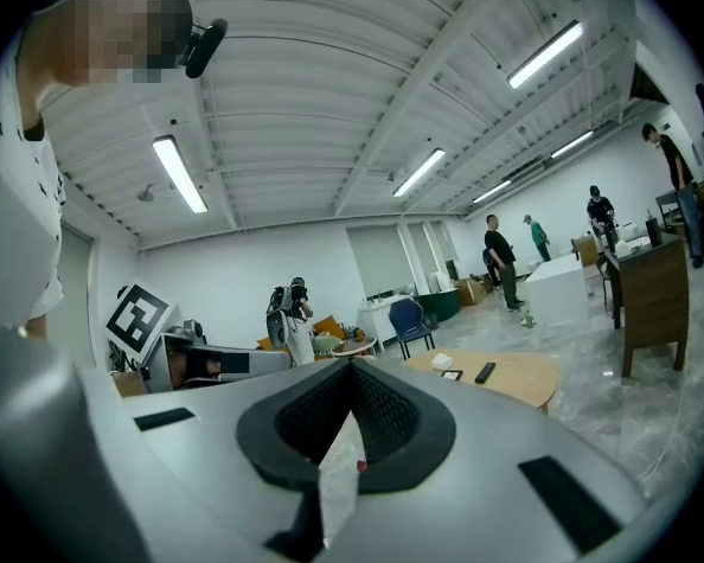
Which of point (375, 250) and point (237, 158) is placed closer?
point (237, 158)

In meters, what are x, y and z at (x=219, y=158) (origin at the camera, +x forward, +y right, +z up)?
(1.490, -1.540, 1.404)

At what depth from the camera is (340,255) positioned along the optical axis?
11.617 feet

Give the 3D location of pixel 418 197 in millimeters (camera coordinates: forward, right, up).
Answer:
(3748, 1577, 1958)

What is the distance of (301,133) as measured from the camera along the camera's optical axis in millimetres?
1601

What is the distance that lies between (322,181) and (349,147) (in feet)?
2.44

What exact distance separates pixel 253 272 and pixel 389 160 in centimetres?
294.7

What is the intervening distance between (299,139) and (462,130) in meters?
2.47

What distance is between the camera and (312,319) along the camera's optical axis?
306.2 cm

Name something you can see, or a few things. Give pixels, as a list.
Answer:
- table (512, 379)

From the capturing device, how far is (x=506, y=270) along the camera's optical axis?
2481 millimetres

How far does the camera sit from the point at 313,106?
4.257ft

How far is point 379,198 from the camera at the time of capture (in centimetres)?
358.7

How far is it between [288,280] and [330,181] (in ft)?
6.02

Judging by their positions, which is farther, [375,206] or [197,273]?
[375,206]

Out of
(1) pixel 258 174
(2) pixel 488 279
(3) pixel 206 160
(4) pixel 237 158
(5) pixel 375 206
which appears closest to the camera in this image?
(3) pixel 206 160

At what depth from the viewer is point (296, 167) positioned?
2108mm

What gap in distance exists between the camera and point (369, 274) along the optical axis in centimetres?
379.8
